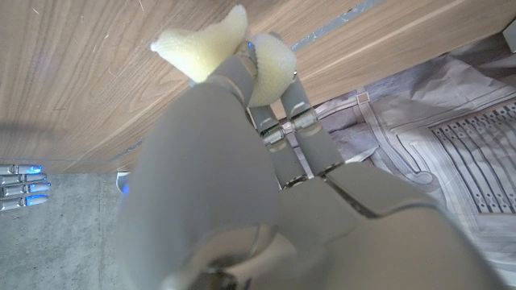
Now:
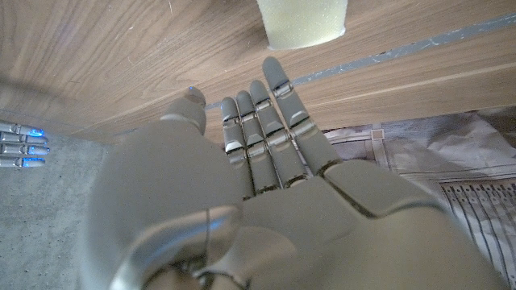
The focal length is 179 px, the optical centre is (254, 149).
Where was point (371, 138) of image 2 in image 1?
[357, 103]
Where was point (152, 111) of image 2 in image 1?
[142, 124]
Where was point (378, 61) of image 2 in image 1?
[347, 20]
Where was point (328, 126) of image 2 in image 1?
[316, 100]
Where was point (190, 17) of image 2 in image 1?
[162, 12]
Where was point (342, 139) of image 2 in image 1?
[331, 111]
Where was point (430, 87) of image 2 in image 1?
[400, 37]
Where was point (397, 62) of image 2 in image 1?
[365, 17]
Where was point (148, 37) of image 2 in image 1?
[125, 42]
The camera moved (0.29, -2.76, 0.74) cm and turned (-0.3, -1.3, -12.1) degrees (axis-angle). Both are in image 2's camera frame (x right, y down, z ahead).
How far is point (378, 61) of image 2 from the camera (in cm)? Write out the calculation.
Match in image 1: (347, 20)
Lens distortion: small, but non-square pixels can throw off triangulation
Depth by eye ≈ 24.0 cm
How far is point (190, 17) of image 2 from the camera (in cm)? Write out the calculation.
Match in image 1: (162, 12)
Lens distortion: small, but non-square pixels can throw off triangulation
Depth by eye ≈ 18.9 cm
